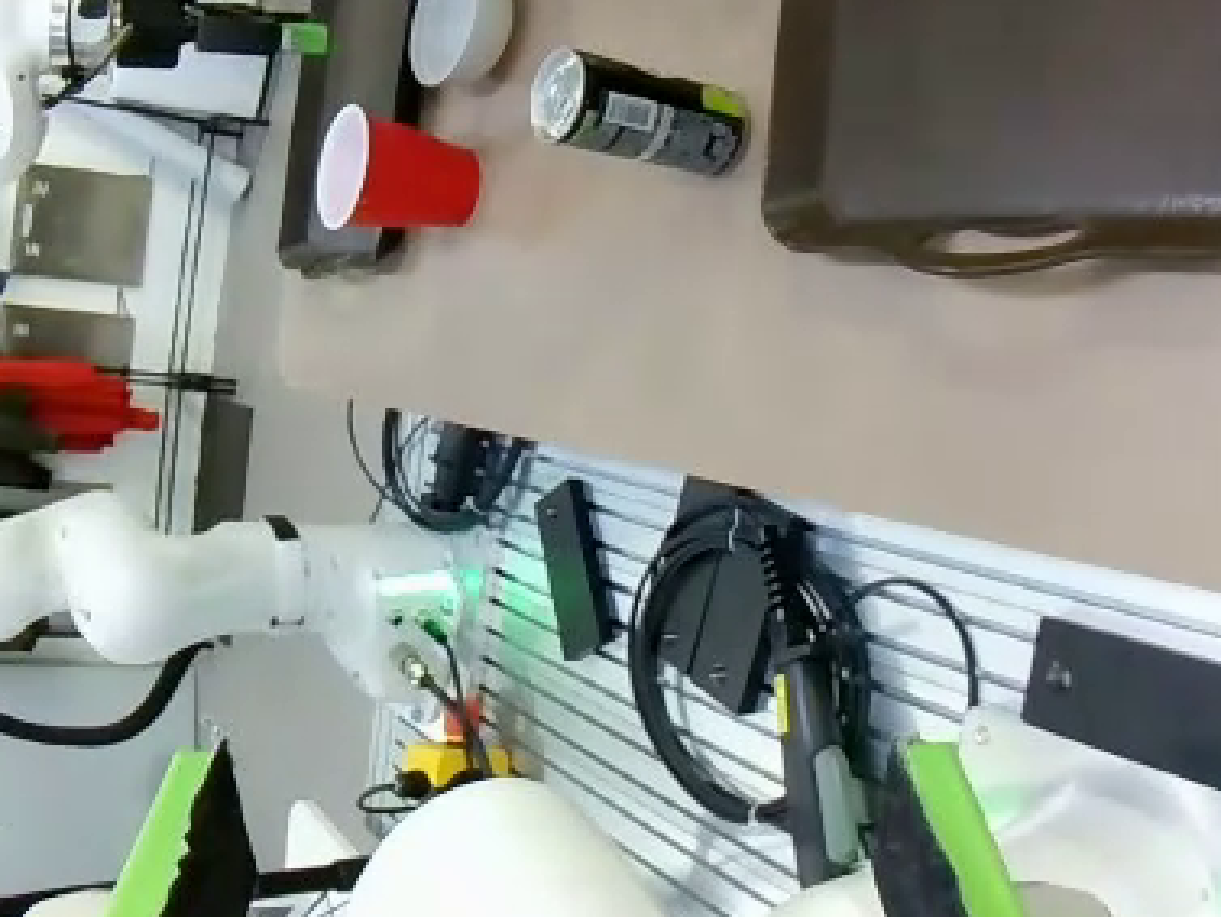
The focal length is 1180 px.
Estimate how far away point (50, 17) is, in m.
0.79
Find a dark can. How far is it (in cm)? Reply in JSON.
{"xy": [591, 102], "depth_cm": 58.7}
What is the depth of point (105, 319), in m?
4.34
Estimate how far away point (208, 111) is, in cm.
419.0
